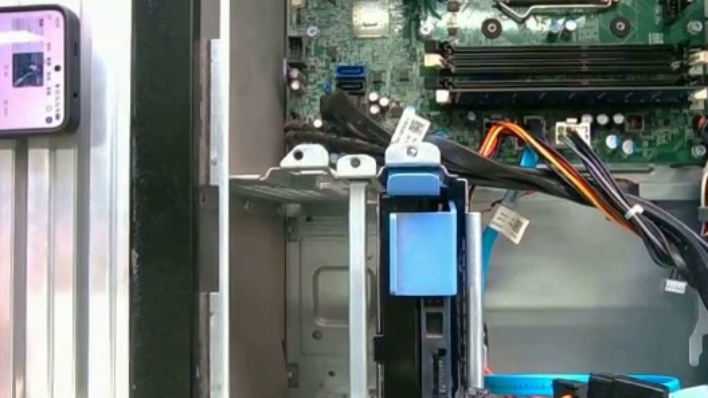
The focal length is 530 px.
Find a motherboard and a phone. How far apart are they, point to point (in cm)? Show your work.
Motherboard: at (564, 10), depth ~ 31.0 cm
Phone: at (27, 70), depth ~ 32.0 cm
Offset in the image plane ~ 32.6 cm
Depth offset = 32.0 - 31.0 = 1.0 cm
Distance = sqrt(offset in the image plane**2 + depth offset**2) = sqrt(32.6**2 + 1.0**2) = 32.6 cm
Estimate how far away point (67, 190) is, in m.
0.330
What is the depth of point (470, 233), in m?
0.178
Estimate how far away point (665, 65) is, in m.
0.301
